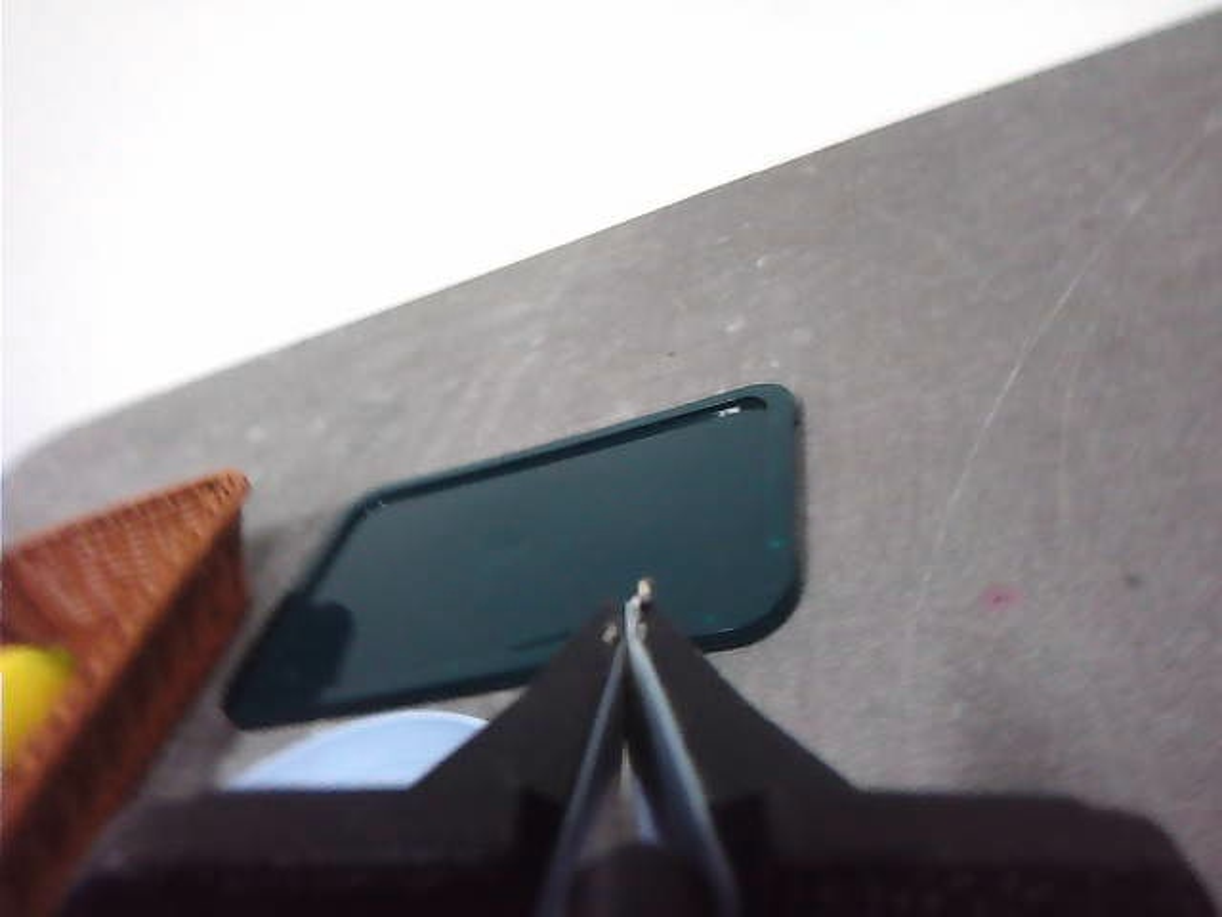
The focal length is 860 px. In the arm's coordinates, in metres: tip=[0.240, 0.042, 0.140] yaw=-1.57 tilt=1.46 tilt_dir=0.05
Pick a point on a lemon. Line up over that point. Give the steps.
Lemon: at (21, 694)
Spot straight below the gripper: below the image
Gap right in the image ≈ -0.306 m
Gap up in the image ≈ 0.182 m
Image right, in the arm's axes = (cos(yaw), sin(yaw)) = (cos(-1.57), sin(-1.57)) = (0.001, -1.000)
Image up, in the arm's axes = (-sin(yaw), cos(yaw)) = (1.000, 0.001)
Move = gap right × image right + gap up × image up = -0.306 × (0.001, -1.000) + 0.182 × (1.000, 0.001) = (0.182, 0.306) m
New position = tip + move = (0.240, 0.042) + (0.182, 0.306) = (0.422, 0.348) m
Length of the move = √(0.182² + 0.306²) = 0.356 m
Lined up before moving (within 0.02 m)? 0.356 ≥ 0.02, so no
